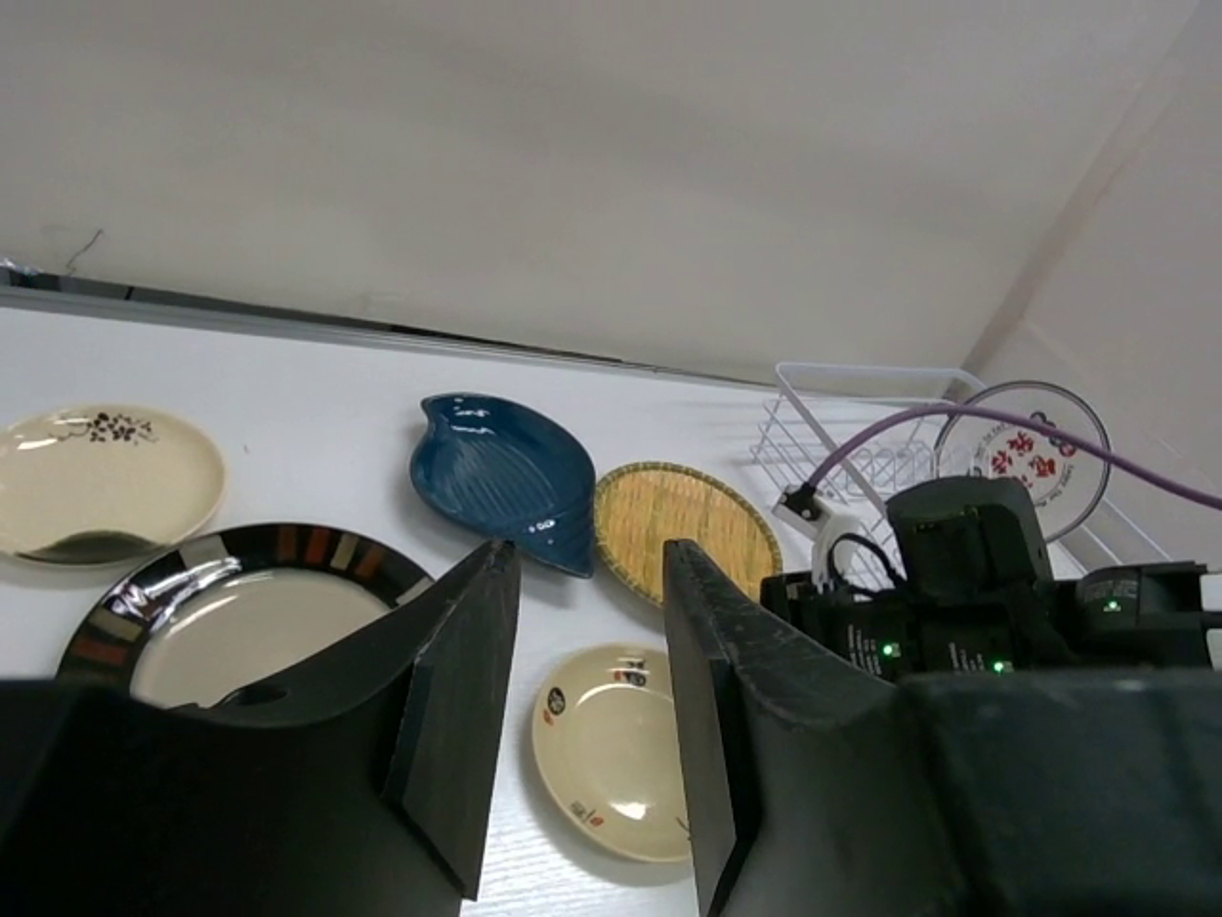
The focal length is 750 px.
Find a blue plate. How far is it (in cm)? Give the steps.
Position in the image: (499, 467)
Edges: (426, 435), (593, 511)
Size in pixels = sqrt((593 - 426)^2 + (511 - 435)^2) = 183 px
Real size ≈ 15.0 cm
Distance = focal length * real size / size in pixels = 750 * 15.0 / 183 = 61.5 cm
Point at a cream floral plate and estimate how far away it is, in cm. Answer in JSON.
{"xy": [104, 482], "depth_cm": 50.7}
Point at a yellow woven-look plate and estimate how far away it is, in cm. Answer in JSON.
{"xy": [652, 505], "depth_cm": 67.3}
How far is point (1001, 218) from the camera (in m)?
0.90
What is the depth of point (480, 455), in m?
0.63
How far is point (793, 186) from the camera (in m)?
0.79
